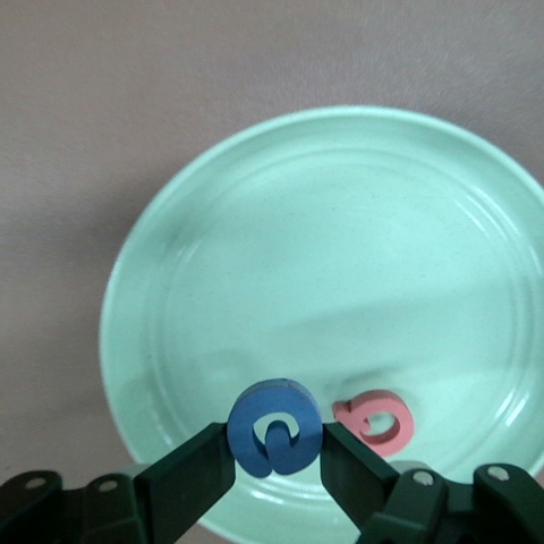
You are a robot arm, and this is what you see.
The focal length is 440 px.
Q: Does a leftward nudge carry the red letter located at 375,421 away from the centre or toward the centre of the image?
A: toward the centre
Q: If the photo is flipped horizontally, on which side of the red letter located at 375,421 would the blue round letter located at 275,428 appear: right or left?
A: right
